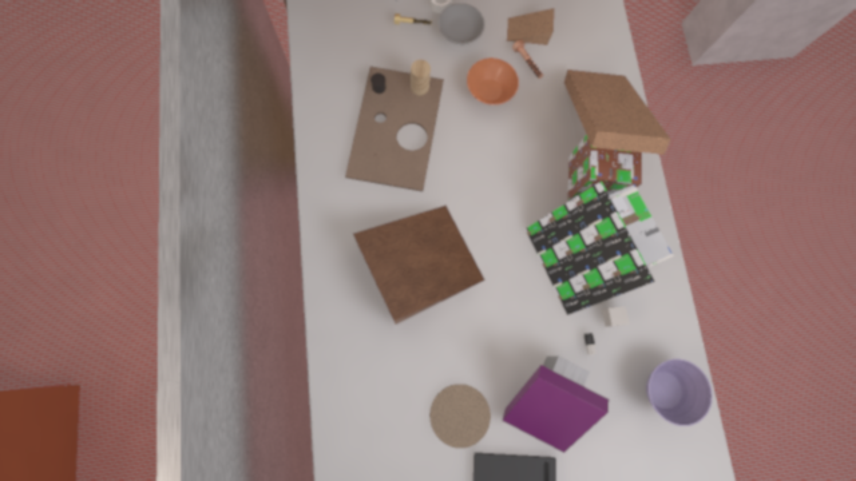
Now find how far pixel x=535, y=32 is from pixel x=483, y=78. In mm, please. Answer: 125
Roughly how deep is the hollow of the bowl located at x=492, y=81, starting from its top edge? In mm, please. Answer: 29
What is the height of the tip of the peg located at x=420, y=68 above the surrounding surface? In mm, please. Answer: 58
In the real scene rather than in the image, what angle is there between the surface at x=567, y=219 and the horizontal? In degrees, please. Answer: 58
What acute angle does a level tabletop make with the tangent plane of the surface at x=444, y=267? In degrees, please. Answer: 27
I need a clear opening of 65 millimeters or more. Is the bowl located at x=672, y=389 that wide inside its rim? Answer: Yes
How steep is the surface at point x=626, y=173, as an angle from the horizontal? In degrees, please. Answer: 0
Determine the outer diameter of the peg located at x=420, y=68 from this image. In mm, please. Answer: 32
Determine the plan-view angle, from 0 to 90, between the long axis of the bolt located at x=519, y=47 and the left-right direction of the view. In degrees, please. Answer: 58
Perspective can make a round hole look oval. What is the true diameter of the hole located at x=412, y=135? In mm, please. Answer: 53
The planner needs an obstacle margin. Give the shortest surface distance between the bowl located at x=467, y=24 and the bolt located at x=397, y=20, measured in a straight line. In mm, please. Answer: 14
